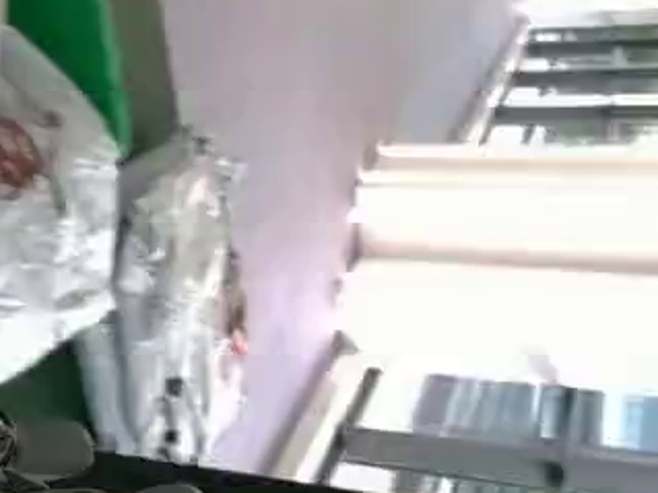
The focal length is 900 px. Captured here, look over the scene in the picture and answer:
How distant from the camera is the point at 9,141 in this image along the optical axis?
1.907ft

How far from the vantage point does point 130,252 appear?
0.784m

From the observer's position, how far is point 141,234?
79.3cm

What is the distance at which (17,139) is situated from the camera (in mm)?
588

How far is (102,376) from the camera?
2.684 ft

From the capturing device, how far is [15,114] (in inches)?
23.25

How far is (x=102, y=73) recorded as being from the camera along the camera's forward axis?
2.344 feet

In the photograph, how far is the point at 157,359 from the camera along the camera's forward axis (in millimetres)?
823
